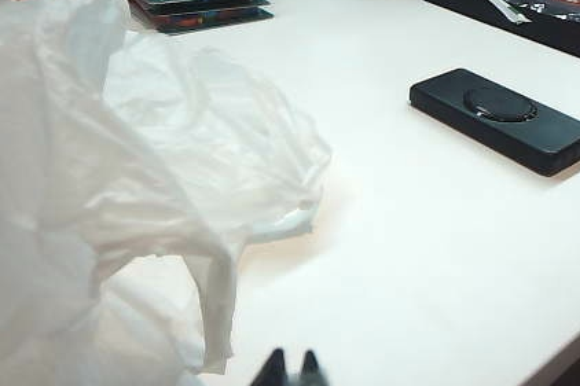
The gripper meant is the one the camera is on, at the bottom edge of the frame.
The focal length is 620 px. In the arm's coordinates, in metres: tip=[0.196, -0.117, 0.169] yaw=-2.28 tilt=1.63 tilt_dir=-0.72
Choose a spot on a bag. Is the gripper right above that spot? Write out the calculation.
Bag: at (52, 205)
Where the gripper would land: below the image
Gap right in the image ≈ -0.087 m
Gap up in the image ≈ 0.100 m
Image right, in the arm's axes = (cos(yaw), sin(yaw)) = (cos(-2.28), sin(-2.28)) = (-0.651, -0.759)
Image up, in the arm's axes = (-sin(yaw), cos(yaw)) = (0.759, -0.651)
Move = gap right * image right + gap up * image up = -0.087 * (-0.651, -0.759) + 0.100 * (0.759, -0.651) = (0.133, 0.001) m
New position = tip + move = (0.196, -0.117) + (0.133, 0.001) = (0.329, -0.116) m
Distance to move = sqrt(0.133^2 + 0.001^2) = 0.133 m
Lined up (within 0.02 m)? 0.133 >= 0.02, so no
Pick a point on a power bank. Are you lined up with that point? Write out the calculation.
Power bank: at (503, 118)
Where the gripper would land: below the image
Gap right in the image ≈ 0.124 m
Gap up in the image ≈ 0.359 m
Image right, in the arm's axes = (cos(yaw), sin(yaw)) = (cos(-2.28), sin(-2.28)) = (-0.651, -0.759)
Image up, in the arm's axes = (-sin(yaw), cos(yaw)) = (0.759, -0.651)
Move = gap right * image right + gap up * image up = 0.124 * (-0.651, -0.759) + 0.359 * (0.759, -0.651) = (0.192, -0.328) m
New position = tip + move = (0.196, -0.117) + (0.192, -0.328) = (0.388, -0.445) m
Distance to move = sqrt(0.192^2 + (-0.328)^2) = 0.380 m
Lined up (within 0.02 m)? 0.380 >= 0.02, so no
